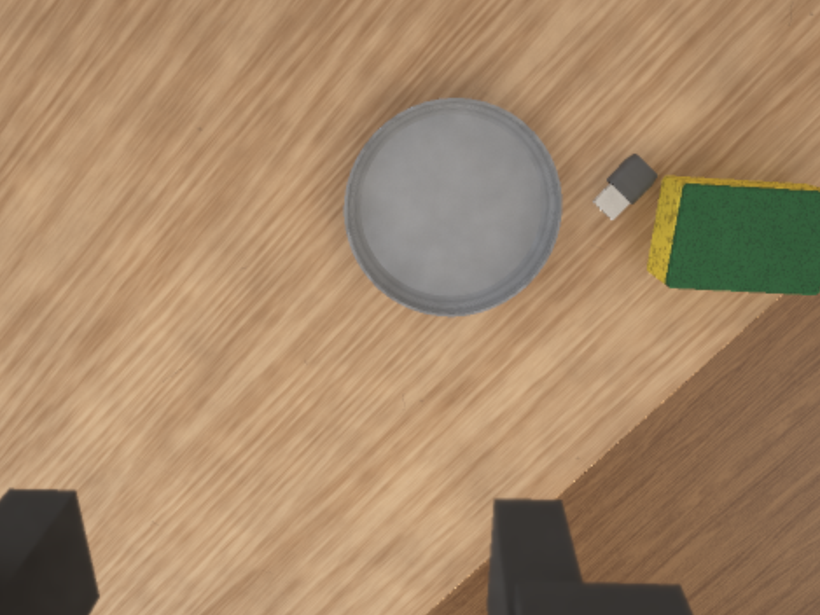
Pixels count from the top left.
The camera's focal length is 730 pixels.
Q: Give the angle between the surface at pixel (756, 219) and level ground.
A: 0 deg.
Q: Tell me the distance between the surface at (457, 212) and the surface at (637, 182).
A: 11.3 centimetres.
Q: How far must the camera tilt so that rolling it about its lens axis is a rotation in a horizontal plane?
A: 18 deg.
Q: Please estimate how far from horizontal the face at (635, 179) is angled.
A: 1 deg.
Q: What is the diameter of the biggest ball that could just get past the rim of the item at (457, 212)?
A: 13.2 centimetres.
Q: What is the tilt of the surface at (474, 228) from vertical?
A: 90 deg.
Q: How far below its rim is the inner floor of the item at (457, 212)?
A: 1.4 centimetres.
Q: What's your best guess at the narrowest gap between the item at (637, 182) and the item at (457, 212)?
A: 2.3 centimetres.
